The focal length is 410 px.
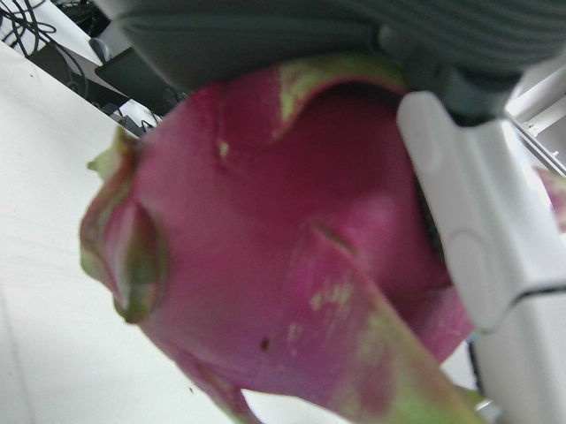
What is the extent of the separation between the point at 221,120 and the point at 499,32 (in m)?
0.054

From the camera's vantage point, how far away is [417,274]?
0.089 m

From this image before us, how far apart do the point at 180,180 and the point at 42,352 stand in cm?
29.7

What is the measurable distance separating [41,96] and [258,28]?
60.9cm

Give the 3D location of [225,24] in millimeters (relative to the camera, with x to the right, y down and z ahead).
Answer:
(-11, -35, 77)

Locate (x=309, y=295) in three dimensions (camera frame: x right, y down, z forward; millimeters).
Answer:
(5, 18, 85)

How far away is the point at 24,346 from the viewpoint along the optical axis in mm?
302

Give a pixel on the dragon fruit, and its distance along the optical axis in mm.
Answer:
(283,248), 86 mm

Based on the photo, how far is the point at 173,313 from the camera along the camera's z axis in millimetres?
95

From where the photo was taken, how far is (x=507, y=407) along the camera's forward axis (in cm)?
6.9

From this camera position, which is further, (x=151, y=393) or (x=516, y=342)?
(x=151, y=393)

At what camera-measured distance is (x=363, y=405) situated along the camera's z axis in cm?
8.7

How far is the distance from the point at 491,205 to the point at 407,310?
0.032 meters

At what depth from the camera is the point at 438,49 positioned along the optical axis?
0.069 metres

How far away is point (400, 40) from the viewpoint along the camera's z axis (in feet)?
0.254

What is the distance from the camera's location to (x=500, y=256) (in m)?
0.067

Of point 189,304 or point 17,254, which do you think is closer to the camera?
point 189,304
